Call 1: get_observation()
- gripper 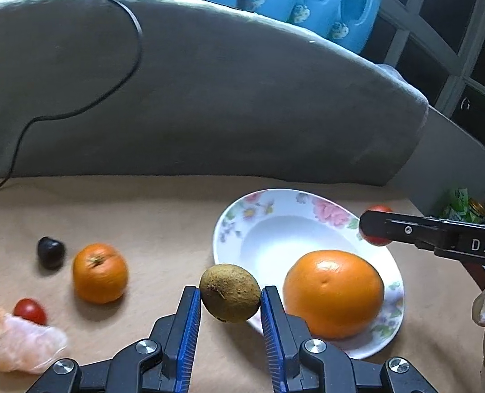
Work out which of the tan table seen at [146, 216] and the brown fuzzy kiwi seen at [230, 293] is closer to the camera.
the brown fuzzy kiwi
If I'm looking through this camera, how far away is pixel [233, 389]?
14.5 centimetres
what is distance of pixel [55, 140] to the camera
22.7 centimetres
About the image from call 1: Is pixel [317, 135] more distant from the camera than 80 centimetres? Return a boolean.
false
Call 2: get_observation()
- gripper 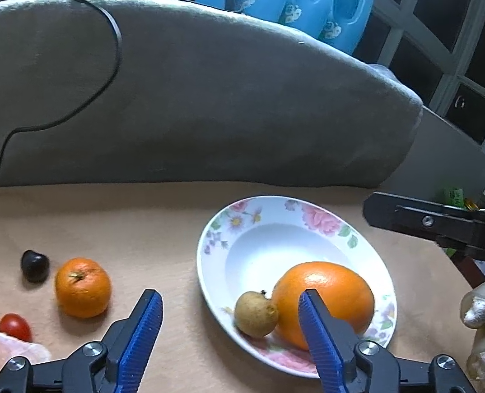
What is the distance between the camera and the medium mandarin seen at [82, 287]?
14.6 centimetres
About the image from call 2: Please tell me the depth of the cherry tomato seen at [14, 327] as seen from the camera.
11.3 centimetres
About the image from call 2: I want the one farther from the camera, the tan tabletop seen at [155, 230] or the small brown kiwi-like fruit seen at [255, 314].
the tan tabletop
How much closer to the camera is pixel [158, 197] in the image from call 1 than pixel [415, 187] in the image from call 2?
25.6 centimetres
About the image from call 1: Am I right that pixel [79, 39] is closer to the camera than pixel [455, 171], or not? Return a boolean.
true
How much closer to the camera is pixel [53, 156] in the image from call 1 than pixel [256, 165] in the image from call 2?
10.0 centimetres
